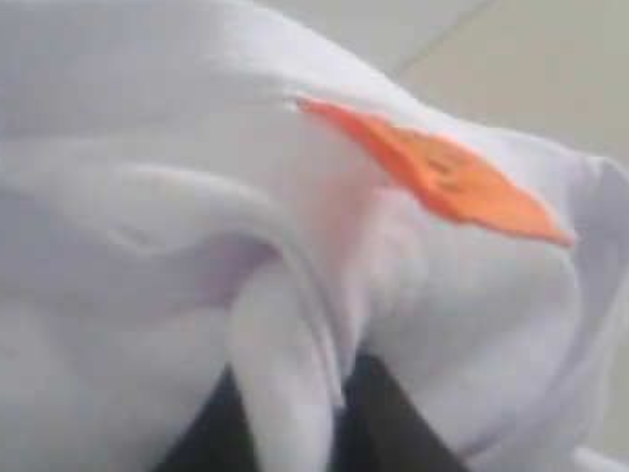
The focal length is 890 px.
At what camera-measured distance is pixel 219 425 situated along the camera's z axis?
0.340ft

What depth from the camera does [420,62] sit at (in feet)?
1.524

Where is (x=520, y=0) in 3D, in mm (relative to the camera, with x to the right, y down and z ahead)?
(116, -132, 504)

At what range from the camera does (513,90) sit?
0.456 metres

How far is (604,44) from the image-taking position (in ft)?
1.582

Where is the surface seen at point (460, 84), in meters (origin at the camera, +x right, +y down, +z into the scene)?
(0.074, -0.077, 0.456)

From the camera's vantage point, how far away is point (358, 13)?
0.414 meters

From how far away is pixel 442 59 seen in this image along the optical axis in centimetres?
46.7

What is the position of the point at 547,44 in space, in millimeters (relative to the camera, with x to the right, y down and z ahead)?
(125, -103, 482)

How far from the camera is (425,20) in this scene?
45.6 centimetres

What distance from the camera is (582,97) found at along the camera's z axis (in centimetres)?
45.5

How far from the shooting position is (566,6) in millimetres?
505
